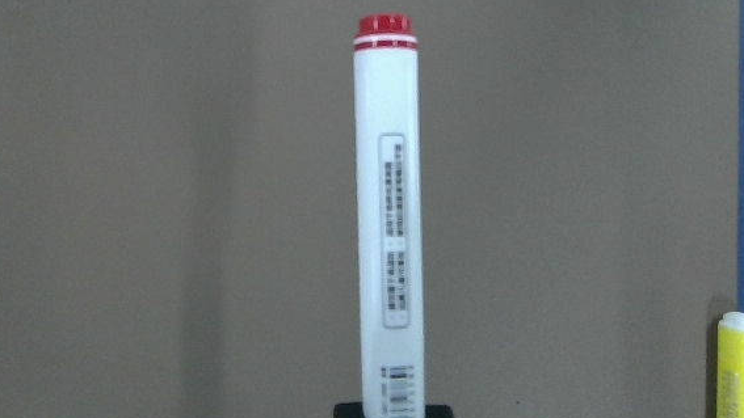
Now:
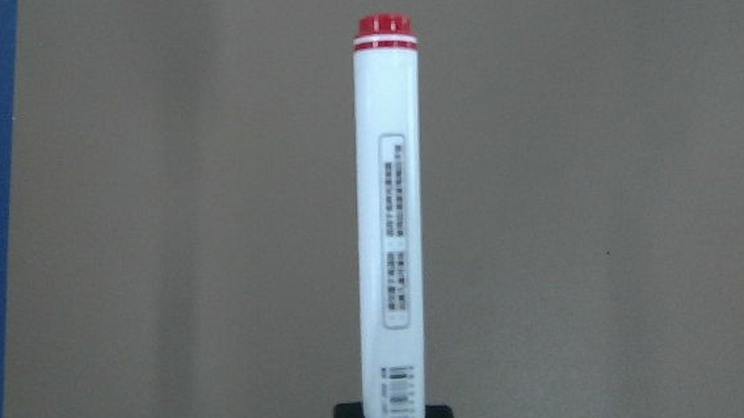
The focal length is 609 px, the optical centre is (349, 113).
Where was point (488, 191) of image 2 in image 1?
hidden
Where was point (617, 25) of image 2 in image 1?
[515, 154]
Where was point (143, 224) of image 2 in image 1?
[3, 381]
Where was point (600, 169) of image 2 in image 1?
[503, 311]
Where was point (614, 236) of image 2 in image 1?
[522, 385]
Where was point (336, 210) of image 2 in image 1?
[213, 362]
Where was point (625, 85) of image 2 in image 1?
[526, 218]
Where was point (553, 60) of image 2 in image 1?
[446, 194]
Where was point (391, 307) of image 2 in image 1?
moved
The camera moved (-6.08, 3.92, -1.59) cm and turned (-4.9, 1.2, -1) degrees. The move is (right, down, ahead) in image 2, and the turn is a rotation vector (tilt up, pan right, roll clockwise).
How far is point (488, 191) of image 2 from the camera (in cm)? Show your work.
Same point in image 1: hidden, so can't triangulate
Estimated depth: about 29.5 cm
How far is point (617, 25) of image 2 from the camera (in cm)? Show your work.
Same point in image 1: (515, 154)
Lens distortion: small
Without the rotation = (515, 154) rotated by (4.9, -1.2, 1) degrees = (501, 105)
Parallax in x = 501 - 617 = -116 px
Pixels from centre = 501 - 349 = 152 px
Depth = (focal length * move right - pixels from centre * move ahead) / parallax = (609 * (-6.08) - 152 * (-1.59)) / (-116) = (-3702.72 - (-241.68)) / (-116) = -3461.04 / (-116) = 29.8 cm
